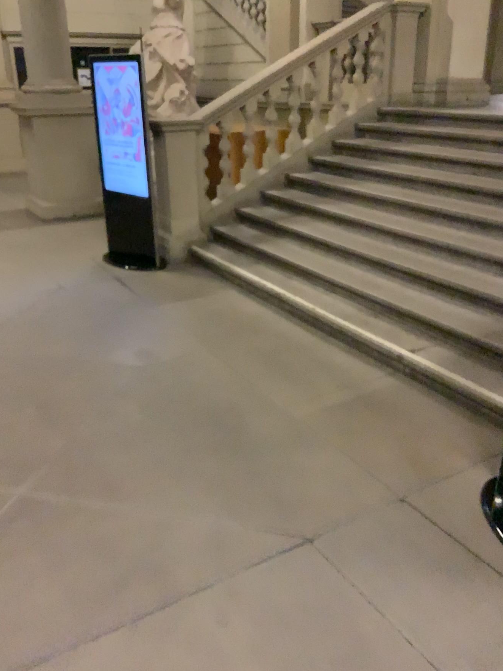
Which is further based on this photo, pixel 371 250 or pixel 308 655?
pixel 371 250

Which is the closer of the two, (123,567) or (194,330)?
(123,567)

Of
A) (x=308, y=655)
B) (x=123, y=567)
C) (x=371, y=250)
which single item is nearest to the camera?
(x=308, y=655)

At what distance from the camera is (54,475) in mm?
2769

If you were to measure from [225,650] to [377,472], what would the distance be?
1117mm

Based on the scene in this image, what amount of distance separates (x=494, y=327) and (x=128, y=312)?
2591 millimetres

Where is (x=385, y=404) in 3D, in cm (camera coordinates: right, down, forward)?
(73, 37, 334)

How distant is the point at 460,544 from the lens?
2.33m

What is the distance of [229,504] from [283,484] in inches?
10.5

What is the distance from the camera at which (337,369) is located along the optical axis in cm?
373

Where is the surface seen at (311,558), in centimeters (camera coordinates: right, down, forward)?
(22, 82, 228)

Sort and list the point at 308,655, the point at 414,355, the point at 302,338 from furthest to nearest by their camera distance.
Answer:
the point at 302,338
the point at 414,355
the point at 308,655

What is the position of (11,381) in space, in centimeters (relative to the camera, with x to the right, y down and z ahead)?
(-141, 27, 363)

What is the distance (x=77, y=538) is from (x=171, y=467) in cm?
56

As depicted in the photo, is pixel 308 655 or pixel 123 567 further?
pixel 123 567

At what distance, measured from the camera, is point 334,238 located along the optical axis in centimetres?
490

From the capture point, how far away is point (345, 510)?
2.54 meters

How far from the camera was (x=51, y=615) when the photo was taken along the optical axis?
81.3 inches

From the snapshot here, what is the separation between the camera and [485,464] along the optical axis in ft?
9.21

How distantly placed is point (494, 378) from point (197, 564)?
6.21ft

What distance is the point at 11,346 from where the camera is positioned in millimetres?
4086

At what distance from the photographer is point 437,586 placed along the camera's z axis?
7.05 feet

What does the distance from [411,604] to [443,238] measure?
281 centimetres
